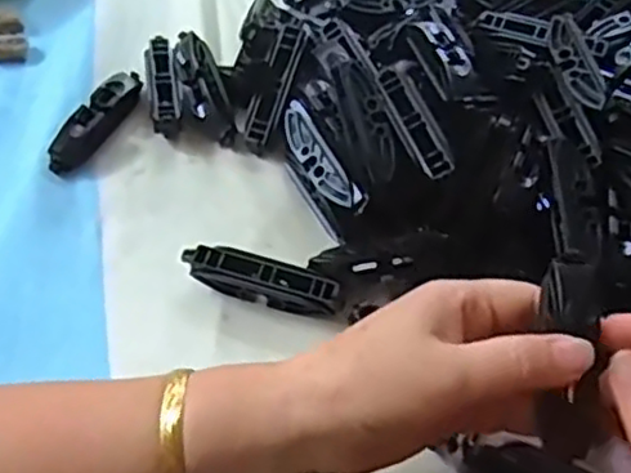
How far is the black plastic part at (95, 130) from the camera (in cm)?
46.0
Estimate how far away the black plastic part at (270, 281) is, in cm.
39.8
